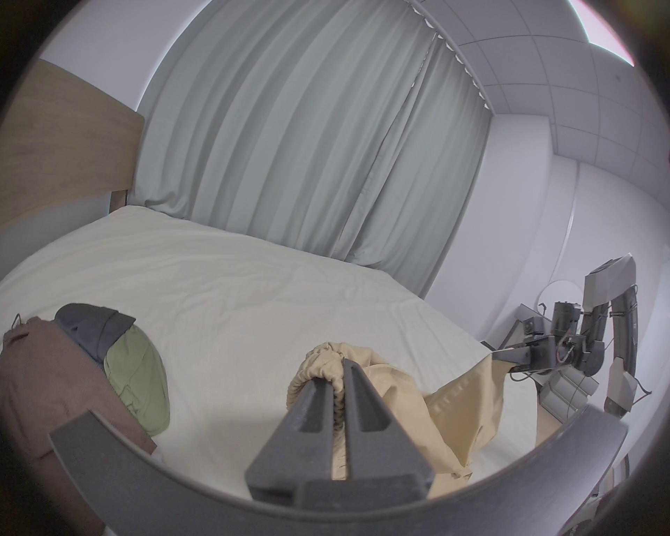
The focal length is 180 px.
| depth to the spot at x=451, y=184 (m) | 1.547 |
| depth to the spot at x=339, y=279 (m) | 0.944 |
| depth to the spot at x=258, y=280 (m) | 0.583 |
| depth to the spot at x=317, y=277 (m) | 0.847 |
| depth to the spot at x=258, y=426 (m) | 0.190 |
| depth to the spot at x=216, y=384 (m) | 0.219 |
